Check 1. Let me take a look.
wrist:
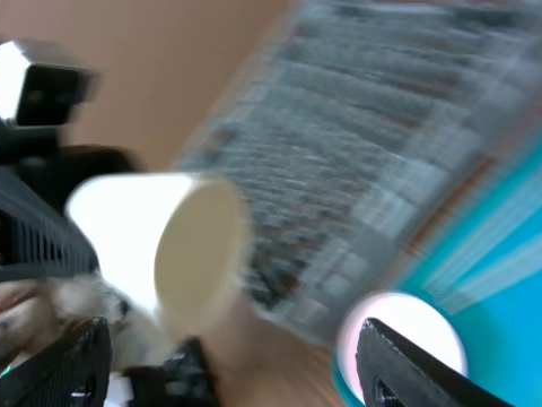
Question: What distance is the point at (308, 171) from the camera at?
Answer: 647 millimeters

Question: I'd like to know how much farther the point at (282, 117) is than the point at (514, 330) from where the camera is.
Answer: 394 millimeters

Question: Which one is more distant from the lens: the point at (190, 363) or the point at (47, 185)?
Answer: the point at (190, 363)

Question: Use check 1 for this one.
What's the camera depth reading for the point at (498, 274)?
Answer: 408 millimeters

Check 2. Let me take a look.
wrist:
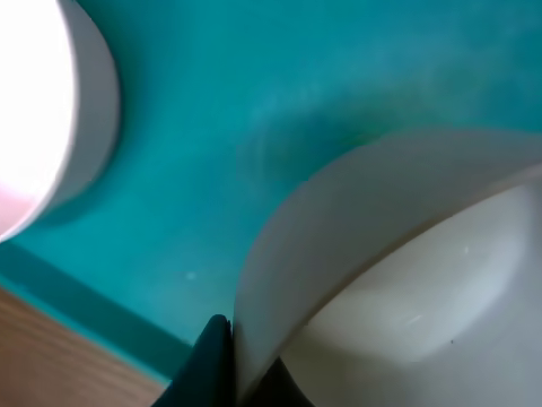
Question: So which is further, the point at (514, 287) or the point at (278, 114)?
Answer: the point at (278, 114)

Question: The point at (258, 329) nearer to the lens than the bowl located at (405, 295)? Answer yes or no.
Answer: yes

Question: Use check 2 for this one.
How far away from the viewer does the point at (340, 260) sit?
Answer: 67 millimeters

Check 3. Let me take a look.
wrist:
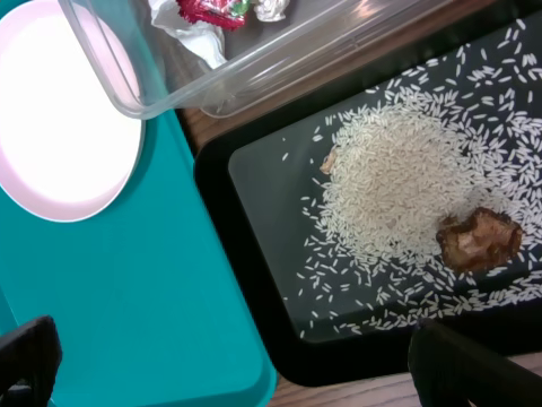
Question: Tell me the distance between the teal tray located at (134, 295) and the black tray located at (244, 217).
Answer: 138 millimeters

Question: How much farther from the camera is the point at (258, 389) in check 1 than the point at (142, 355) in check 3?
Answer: 182 millimeters

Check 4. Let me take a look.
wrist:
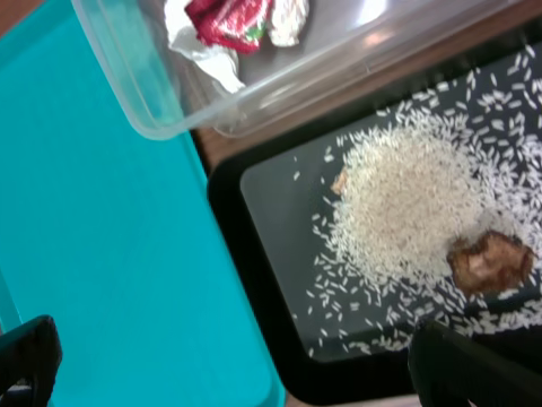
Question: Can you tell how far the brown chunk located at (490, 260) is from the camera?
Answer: 236 millimeters

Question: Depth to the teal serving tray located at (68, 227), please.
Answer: 348 millimeters

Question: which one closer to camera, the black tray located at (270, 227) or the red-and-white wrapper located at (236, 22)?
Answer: the red-and-white wrapper

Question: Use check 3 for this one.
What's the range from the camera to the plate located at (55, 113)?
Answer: 313 millimeters

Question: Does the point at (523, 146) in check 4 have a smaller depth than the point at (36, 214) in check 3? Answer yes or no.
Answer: yes

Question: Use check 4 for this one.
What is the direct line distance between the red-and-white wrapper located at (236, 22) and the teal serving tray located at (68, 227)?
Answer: 258 millimeters

